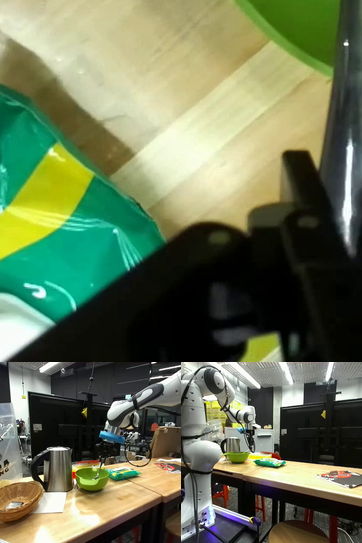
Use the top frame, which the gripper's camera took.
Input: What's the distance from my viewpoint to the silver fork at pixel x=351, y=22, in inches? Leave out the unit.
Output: 6
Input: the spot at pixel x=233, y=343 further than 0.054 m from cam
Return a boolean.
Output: True
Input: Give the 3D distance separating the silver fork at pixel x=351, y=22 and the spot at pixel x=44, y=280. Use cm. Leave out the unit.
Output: 17
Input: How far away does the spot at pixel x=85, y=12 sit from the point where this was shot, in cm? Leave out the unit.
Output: 26
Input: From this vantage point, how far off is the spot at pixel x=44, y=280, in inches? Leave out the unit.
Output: 11
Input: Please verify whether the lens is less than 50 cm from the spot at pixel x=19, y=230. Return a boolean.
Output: True
